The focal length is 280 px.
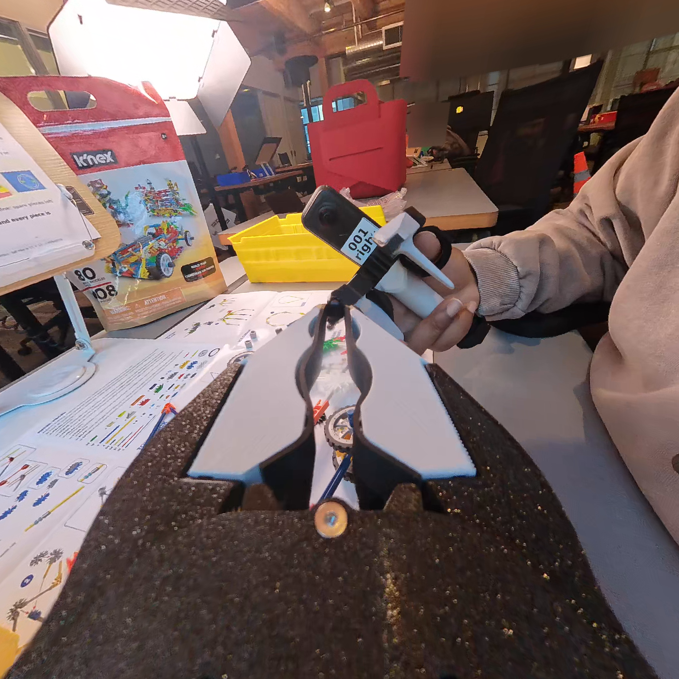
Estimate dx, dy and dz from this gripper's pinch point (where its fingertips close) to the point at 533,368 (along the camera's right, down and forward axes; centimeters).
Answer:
(20.5, 4.5, 14.7)

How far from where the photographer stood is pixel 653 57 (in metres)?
4.09

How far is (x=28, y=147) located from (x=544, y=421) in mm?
662

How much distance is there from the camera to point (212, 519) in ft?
0.17

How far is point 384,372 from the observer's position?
0.09 meters

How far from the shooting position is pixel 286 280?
611 mm

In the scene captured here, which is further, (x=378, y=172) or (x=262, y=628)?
(x=378, y=172)

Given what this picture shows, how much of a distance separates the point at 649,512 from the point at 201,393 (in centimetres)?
27.1

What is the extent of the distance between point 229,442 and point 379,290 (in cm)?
18.3

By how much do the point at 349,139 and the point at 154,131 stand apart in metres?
0.68

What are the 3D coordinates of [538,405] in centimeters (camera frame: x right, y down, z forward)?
(18.1, 6.0, 26.0)

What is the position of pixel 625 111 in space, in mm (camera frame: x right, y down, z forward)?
(2408, -1922, 2402)

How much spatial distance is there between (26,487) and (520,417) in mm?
451

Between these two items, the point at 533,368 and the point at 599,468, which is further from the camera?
the point at 533,368

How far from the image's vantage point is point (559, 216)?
35.5cm

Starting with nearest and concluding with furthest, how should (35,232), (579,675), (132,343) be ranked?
(579,675) → (35,232) → (132,343)

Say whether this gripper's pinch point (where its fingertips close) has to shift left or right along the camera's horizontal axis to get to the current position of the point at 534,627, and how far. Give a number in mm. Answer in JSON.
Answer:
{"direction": "right", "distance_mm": 28}

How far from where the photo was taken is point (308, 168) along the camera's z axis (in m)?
4.01

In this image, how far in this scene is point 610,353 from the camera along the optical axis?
25.6 cm

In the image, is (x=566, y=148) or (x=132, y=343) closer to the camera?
(x=132, y=343)

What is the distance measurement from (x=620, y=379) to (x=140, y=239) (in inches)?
25.98

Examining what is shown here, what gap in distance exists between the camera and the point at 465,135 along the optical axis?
4067 millimetres

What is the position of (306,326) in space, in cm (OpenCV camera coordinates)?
(-1.3, -0.5, 11.6)

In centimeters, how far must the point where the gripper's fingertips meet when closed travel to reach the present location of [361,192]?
101.7

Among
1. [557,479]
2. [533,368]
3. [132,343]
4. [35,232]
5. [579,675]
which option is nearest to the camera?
[579,675]

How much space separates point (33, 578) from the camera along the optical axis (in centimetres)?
19.6

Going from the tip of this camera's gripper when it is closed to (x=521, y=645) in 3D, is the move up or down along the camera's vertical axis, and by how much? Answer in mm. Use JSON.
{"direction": "down", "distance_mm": 56}
